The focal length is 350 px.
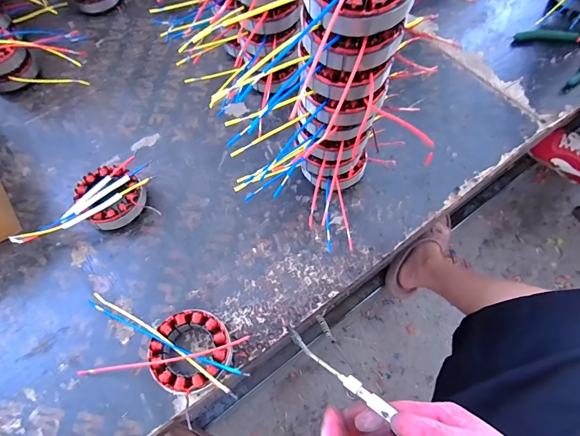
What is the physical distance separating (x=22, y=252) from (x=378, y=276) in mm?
688

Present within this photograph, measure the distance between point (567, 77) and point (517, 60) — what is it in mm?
76

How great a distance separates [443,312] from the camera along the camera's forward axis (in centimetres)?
93.5

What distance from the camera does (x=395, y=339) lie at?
35.98 inches

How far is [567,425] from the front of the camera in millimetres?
360

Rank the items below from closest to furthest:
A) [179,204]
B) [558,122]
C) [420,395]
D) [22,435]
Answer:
[22,435] → [179,204] → [558,122] → [420,395]

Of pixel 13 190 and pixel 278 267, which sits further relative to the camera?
pixel 13 190

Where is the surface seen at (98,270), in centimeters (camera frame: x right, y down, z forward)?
(-24.6, 6.9, 43.8)

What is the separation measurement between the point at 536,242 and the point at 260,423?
36.09 inches

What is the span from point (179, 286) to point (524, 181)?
1.120 metres

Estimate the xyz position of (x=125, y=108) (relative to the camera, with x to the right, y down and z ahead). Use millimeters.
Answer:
(-265, -171, 580)

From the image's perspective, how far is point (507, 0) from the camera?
2.229ft

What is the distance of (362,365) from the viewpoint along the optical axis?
0.879 metres

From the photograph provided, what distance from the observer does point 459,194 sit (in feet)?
1.572

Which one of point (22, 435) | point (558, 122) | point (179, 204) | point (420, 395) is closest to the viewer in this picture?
point (22, 435)

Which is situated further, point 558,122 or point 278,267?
point 558,122

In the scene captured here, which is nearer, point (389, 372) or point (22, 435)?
point (22, 435)

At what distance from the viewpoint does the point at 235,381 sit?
0.740m

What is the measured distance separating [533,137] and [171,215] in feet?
1.722

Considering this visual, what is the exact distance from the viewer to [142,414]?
1.169ft

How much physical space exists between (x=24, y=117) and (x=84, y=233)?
256mm

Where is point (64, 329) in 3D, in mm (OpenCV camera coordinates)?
(-270, 134, 402)

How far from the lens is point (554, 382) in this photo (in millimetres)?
388
